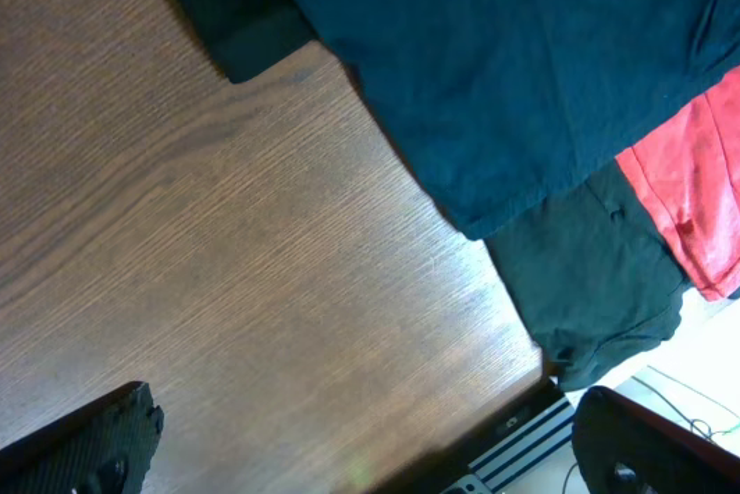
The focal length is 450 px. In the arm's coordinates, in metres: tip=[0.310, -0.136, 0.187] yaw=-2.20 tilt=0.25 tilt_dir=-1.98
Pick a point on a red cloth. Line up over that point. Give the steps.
Red cloth: pixel (719, 167)
Where the gripper would land: (287, 183)
Offset right in the image ≈ 0.300 m
Offset up in the image ≈ 0.003 m
Image right, in the arm's axes = (cos(yaw), sin(yaw)) = (cos(-2.20), sin(-2.20)) = (-0.589, -0.808)
Image up, in the arm's axes = (-sin(yaw), cos(yaw)) = (0.808, -0.589)
Move = offset right × image right + offset up × image up = 0.300 × (-0.589, -0.808) + 0.003 × (0.808, -0.589) = (-0.174, -0.244) m
Target = tip + move = (0.310, -0.136) + (-0.174, -0.244) = (0.136, -0.380) m
Distance to move = √((-0.174)² + (-0.244)²) = 0.300 m
Lined up to begin with (within 0.02 m)? 0.300 ≥ 0.02, so no
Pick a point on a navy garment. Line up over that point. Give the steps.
Navy garment: pixel (518, 82)
Where the gripper would land: (287, 183)
Offset right in the image ≈ 0.133 m
Offset up in the image ≈ 0.059 m
Image right, in the arm's axes = (cos(yaw), sin(yaw)) = (cos(-2.20), sin(-2.20)) = (-0.589, -0.808)
Image up, in the arm's axes = (-sin(yaw), cos(yaw)) = (0.808, -0.589)
Move = offset right × image right + offset up × image up = 0.133 × (-0.589, -0.808) + 0.059 × (0.808, -0.589) = (-0.031, -0.142) m
Target = tip + move = (0.310, -0.136) + (-0.031, -0.142) = (0.279, -0.278) m
Distance to move = √((-0.031)² + (-0.142)²) = 0.145 m
Lined up to begin with (within 0.02 m)? 0.145 ≥ 0.02, so no
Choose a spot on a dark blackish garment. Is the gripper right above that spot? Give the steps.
Dark blackish garment: pixel (596, 280)
Where the gripper would land: (287, 183)
Offset right in the image ≈ 0.225 m
Offset up in the image ≈ -0.083 m
Image right, in the arm's axes = (cos(yaw), sin(yaw)) = (cos(-2.20), sin(-2.20)) = (-0.589, -0.808)
Image up, in the arm's axes = (-sin(yaw), cos(yaw)) = (0.808, -0.589)
Move = offset right × image right + offset up × image up = 0.225 × (-0.589, -0.808) + (-0.083) × (0.808, -0.589) = (-0.200, -0.133) m
Target = tip + move = (0.310, -0.136) + (-0.200, -0.133) = (0.110, -0.269) m
Distance to move = √((-0.200)² + (-0.133)²) = 0.240 m
Lined up (within 0.02 m)? 0.240 ≥ 0.02, so no
